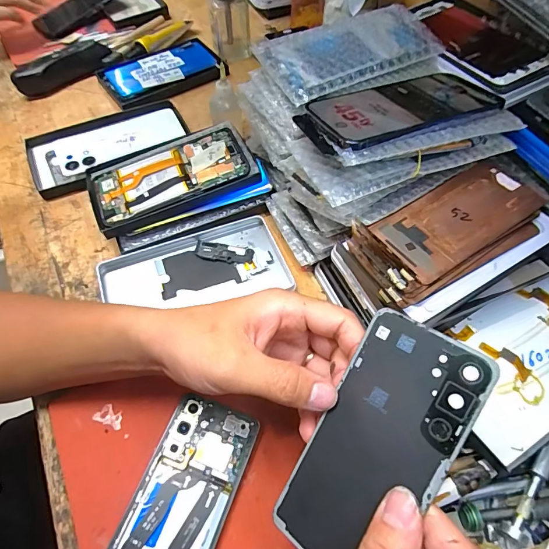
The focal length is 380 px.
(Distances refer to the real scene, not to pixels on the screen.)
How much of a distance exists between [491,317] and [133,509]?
1.065ft

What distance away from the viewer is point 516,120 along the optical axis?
31.2cm

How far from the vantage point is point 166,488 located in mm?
281

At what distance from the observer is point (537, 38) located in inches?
14.01

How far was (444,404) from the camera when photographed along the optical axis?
191 mm

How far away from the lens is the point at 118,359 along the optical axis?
261mm

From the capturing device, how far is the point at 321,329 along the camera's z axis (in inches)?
9.24

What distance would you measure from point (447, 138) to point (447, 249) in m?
0.087

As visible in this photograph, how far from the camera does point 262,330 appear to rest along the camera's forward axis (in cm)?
23.0

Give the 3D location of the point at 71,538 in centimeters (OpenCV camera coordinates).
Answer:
(-14.7, 19.1, 27.2)

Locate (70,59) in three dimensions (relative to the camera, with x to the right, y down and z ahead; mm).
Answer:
(-287, -303, 530)

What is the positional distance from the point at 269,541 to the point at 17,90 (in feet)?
2.056

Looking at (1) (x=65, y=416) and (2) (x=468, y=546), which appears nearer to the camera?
(2) (x=468, y=546)

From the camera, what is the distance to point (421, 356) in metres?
0.202

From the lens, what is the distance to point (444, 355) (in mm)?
196

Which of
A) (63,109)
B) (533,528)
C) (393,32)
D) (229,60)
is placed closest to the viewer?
(533,528)

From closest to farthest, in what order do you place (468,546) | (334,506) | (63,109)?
1. (468,546)
2. (334,506)
3. (63,109)

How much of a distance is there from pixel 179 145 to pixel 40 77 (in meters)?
0.261

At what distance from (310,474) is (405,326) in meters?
0.102

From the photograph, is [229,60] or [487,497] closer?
[487,497]

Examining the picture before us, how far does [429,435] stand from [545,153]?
0.905ft

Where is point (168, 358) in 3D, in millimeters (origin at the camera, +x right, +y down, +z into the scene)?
(-64, 50, 226)
